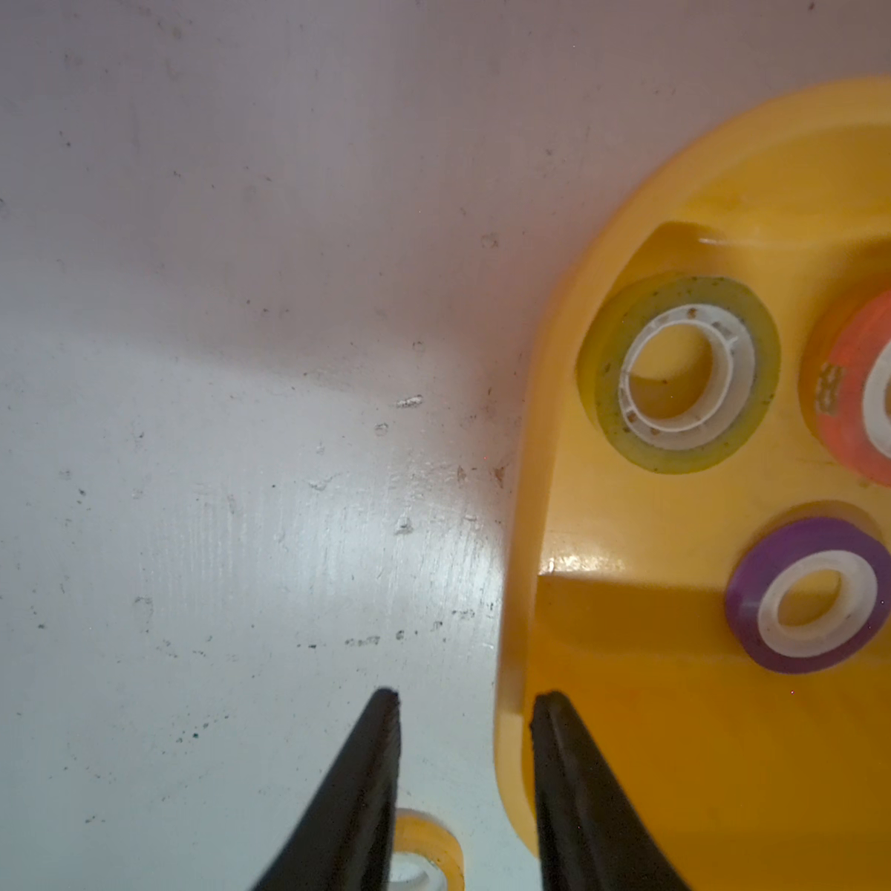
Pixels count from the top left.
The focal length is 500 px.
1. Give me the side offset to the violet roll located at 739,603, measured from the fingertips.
Estimate: 4 inches right.
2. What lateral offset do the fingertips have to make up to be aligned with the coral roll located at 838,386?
Best guess: 4 inches right.
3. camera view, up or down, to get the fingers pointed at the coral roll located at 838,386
In the picture, up.
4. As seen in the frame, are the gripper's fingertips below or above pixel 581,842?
In the frame, the gripper's fingertips are above pixel 581,842.
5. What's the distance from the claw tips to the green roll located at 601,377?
Approximately 3 inches.
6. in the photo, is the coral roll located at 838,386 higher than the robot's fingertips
Yes.
